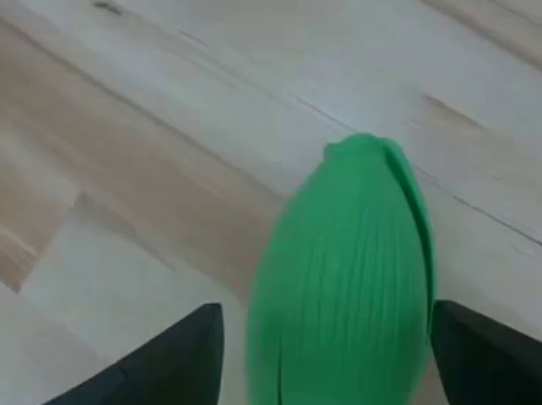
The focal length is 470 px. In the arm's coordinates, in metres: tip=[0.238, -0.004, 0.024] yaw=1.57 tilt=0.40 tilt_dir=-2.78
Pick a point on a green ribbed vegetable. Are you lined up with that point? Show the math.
Green ribbed vegetable: pixel (338, 324)
Going straight down, the gripper lands at: (331, 318)
Gap right in the picture ≈ 0.002 m
Gap up in the picture ≈ -0.001 m
Picture right, in the arm's axes = (cos(yaw), sin(yaw)) = (cos(1.57), sin(1.57)) = (0.001, 1.000)
Picture up, in the arm's axes = (-sin(yaw), cos(yaw)) = (-1.000, 0.001)
Move = gap right × picture right + gap up × picture up = 0.002 × (0.001, 1.000) + (-0.001) × (-1.000, 0.001) = (0.001, 0.002) m
Target = tip + move = (0.238, -0.004) + (0.001, 0.002) = (0.239, -0.002) m
Length of the move = √(0.001² + 0.002²) = 0.002 m
Lined up (within 0.02 m)? 0.002 < 0.02, so yes
